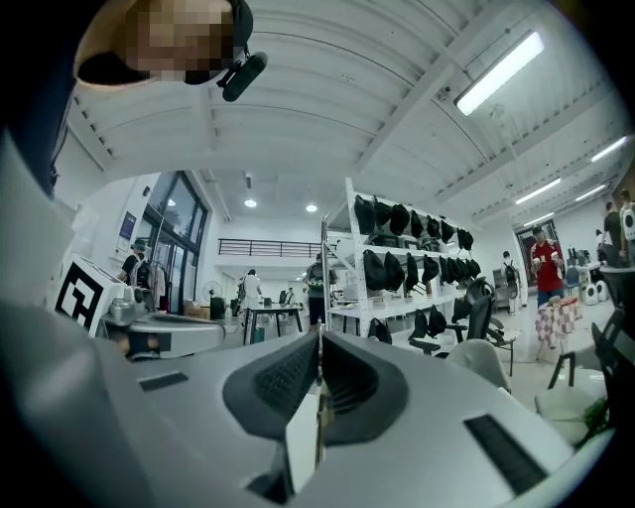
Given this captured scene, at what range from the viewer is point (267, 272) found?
6.208 meters

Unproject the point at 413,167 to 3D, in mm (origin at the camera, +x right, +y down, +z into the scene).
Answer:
(1466, -1416, 1924)

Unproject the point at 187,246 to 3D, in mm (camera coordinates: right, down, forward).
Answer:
(-4365, -346, 3962)

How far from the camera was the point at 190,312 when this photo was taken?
3.487 meters

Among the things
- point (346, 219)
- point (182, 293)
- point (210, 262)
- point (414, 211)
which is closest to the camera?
point (414, 211)

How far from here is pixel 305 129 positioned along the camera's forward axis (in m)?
1.415

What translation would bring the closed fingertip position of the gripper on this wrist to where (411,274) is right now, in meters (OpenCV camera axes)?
(0.650, 0.069, 0.851)

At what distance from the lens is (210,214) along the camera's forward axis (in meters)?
5.151

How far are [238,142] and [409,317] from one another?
17.591ft

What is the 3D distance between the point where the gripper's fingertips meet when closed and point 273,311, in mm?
1771

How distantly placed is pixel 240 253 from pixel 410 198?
20.686 feet

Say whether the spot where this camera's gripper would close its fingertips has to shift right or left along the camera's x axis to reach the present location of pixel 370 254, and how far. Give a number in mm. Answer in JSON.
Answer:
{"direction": "right", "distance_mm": 319}

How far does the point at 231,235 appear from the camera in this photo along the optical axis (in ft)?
19.665

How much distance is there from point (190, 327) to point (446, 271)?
166.3 centimetres

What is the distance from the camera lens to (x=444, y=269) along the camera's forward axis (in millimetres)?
1143

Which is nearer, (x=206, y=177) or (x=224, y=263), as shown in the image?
(x=206, y=177)

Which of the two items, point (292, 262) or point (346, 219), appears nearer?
point (346, 219)

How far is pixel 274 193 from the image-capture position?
5213mm

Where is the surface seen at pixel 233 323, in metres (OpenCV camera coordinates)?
(-2.504, 1.943, 3.784)

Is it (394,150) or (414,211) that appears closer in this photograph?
(414,211)

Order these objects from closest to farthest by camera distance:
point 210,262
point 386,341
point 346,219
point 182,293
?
1. point 386,341
2. point 346,219
3. point 182,293
4. point 210,262

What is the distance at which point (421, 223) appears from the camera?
1140mm

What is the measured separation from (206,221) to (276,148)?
17.176ft

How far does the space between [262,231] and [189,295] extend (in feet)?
12.656

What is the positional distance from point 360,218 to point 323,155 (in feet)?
4.585

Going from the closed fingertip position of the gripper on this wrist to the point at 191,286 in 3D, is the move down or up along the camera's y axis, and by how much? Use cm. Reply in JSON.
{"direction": "down", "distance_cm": 96.4}

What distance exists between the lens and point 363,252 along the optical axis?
92.5cm
